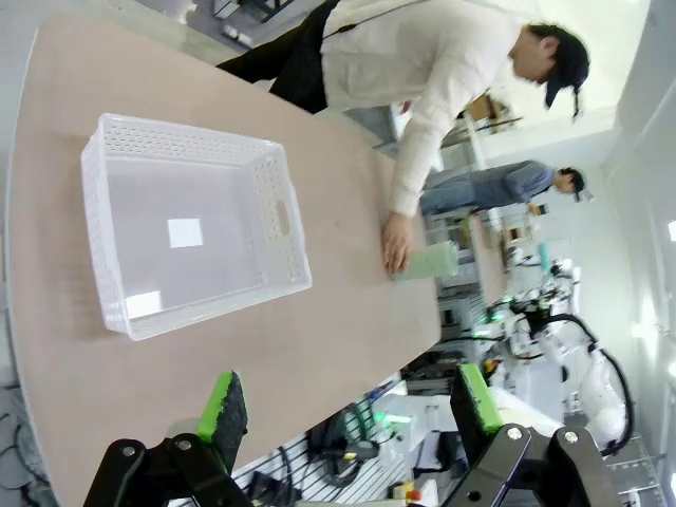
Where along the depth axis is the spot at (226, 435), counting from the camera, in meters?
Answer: approximately 0.12 meters
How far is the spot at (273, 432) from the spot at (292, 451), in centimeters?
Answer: approximately 25 centimeters
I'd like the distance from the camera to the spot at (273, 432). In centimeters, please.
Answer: approximately 51 centimeters
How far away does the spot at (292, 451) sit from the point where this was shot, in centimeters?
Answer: approximately 72 centimeters
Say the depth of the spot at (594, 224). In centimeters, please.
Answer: approximately 384 centimeters
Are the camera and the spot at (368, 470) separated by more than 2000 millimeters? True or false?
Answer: false
